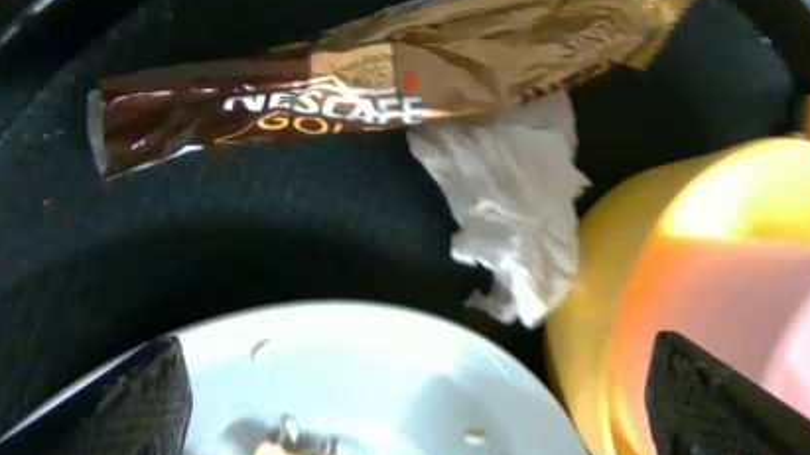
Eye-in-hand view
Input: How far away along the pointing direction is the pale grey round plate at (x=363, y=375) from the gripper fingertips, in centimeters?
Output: 6.1
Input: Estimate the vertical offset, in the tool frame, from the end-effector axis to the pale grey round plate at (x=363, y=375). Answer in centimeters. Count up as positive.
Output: -6.4
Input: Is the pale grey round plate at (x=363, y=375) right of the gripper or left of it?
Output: left
